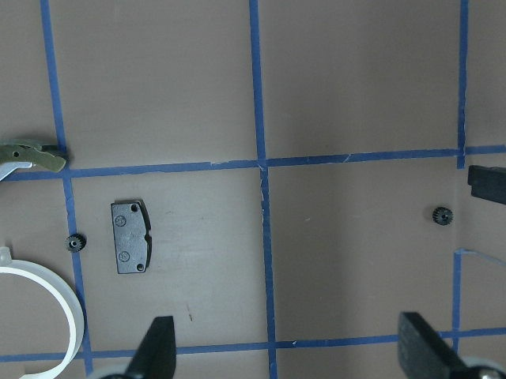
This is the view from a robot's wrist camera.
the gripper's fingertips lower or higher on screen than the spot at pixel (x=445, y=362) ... higher
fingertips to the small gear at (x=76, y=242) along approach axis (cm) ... 28.4
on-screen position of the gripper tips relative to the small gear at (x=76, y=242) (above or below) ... below
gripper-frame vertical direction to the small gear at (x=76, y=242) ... down
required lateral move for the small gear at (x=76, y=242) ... left
